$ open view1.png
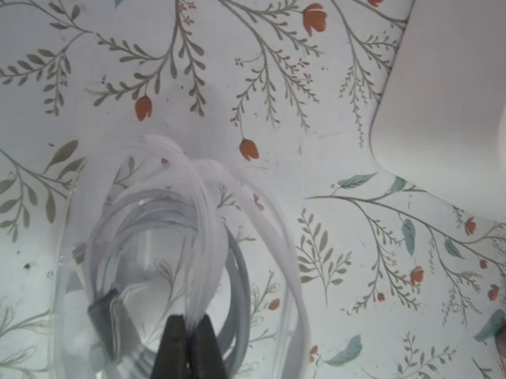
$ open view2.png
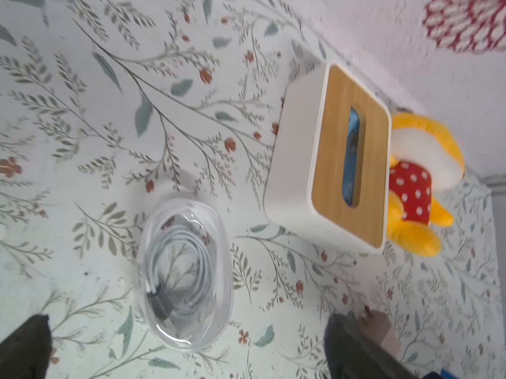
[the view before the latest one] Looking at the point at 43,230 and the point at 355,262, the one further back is the point at 355,262.
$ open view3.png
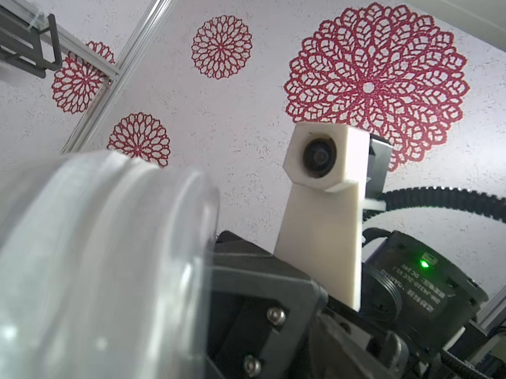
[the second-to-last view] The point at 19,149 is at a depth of 17.6 centimetres.
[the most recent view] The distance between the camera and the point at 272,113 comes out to 74.6 centimetres.
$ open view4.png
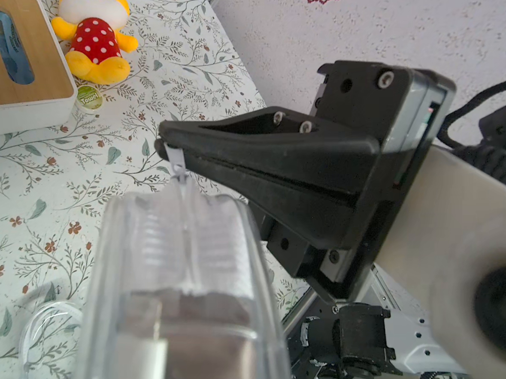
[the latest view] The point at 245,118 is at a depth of 14.1 centimetres.
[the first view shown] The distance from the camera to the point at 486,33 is 14.0 centimetres.
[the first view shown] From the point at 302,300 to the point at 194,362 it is 10.5 centimetres.
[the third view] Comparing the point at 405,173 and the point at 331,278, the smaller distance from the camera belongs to the point at 331,278.
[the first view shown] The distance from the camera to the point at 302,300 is 16.8 centimetres.
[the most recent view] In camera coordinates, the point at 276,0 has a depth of 70.5 centimetres.
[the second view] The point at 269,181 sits 31.7 centimetres from the camera.
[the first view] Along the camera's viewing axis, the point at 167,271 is 13.1 centimetres out.
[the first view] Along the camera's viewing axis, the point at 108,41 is 10.8 centimetres out.
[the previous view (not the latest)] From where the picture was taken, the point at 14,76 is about 51.8 centimetres away.
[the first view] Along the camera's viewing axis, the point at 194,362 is 7.3 centimetres out.
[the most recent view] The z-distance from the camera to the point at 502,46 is 54.1 centimetres.
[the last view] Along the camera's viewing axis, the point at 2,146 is 30.8 centimetres out.
